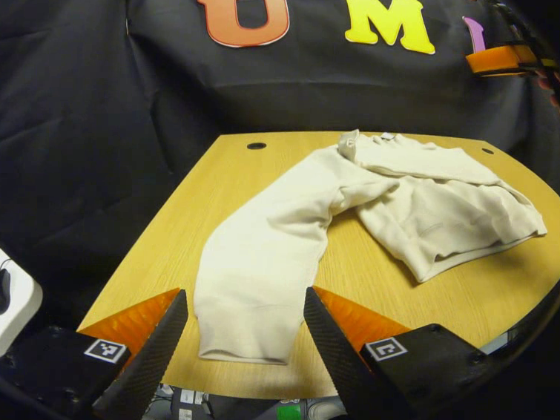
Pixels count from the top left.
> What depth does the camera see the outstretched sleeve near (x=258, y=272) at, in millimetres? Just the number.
223
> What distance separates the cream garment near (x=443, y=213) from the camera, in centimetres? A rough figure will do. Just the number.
26
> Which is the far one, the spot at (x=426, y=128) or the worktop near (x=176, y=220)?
spot at (x=426, y=128)
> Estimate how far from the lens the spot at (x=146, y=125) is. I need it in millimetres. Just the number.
646
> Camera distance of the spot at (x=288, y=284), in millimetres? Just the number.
213
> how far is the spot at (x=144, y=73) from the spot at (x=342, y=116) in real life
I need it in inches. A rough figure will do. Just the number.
27
